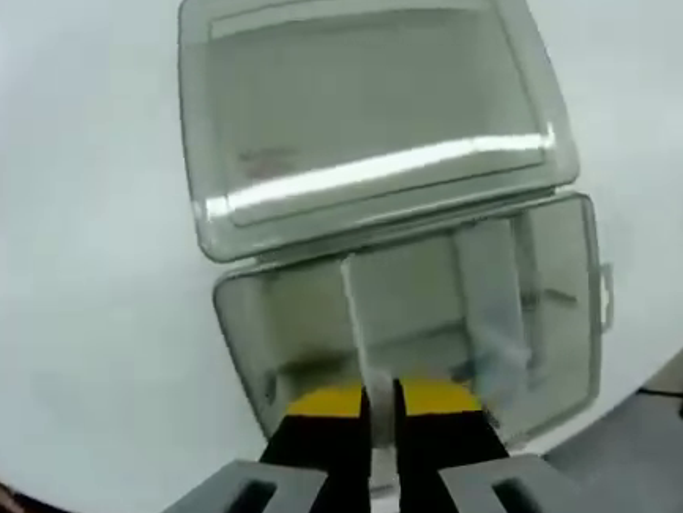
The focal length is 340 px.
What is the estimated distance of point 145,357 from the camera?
0.521 ft

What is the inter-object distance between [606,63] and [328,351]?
0.897 ft

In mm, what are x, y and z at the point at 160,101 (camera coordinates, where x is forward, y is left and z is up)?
(144, 97, 78)

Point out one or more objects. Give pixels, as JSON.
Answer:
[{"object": "white table", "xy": [46, 185]}, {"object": "clear plastic box", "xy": [559, 325]}, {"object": "thin clear divider", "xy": [357, 318]}]

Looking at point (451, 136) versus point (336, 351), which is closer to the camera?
point (451, 136)

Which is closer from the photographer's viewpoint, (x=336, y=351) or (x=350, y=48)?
(x=350, y=48)

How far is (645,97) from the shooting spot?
16.3 centimetres

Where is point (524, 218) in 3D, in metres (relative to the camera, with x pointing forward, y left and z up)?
(0.165, -0.100, 0.020)

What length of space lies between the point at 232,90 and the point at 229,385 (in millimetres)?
143

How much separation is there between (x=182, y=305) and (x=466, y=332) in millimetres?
149

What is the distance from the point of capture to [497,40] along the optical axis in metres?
0.128

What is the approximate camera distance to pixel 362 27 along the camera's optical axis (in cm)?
12.7

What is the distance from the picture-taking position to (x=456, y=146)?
0.134 meters

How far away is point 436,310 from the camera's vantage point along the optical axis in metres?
0.166

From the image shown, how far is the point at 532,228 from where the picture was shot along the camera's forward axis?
0.165m

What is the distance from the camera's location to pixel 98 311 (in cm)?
15.4

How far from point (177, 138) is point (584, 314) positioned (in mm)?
222

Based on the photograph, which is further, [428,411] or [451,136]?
[451,136]
